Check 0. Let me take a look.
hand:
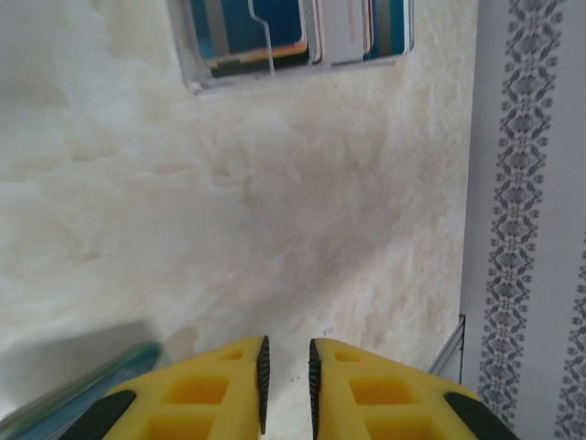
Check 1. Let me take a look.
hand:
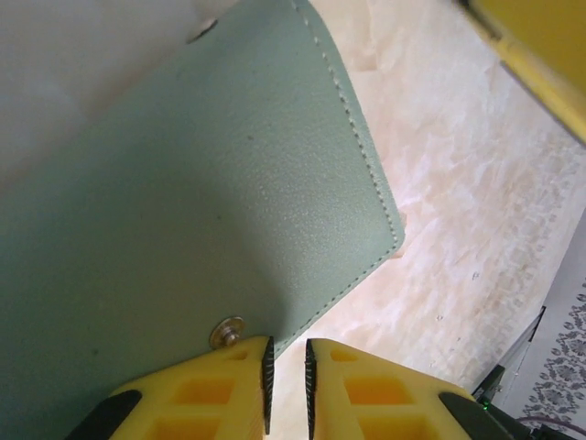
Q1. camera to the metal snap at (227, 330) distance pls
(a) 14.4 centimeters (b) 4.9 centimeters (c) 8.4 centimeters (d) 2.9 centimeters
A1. c

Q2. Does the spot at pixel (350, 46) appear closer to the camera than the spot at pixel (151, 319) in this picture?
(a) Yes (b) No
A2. b

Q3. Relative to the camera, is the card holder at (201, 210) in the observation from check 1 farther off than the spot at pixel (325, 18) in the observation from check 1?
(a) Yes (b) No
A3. b

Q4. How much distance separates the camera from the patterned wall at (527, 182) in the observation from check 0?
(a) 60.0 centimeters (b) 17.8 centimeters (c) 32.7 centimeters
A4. a

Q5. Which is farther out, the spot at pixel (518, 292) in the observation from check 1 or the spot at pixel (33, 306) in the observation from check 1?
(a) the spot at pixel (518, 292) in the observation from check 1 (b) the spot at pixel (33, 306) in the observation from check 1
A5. a

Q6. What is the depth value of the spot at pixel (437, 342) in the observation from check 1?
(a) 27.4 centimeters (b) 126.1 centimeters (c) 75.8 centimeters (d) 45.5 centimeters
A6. a

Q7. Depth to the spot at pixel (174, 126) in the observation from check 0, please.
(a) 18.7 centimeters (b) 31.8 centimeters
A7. a

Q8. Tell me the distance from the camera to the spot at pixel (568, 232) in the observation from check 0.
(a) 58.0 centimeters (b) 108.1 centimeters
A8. a

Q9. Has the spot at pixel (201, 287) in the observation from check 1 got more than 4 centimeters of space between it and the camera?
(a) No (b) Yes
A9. b

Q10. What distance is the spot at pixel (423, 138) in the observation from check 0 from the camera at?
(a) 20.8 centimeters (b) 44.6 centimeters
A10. b

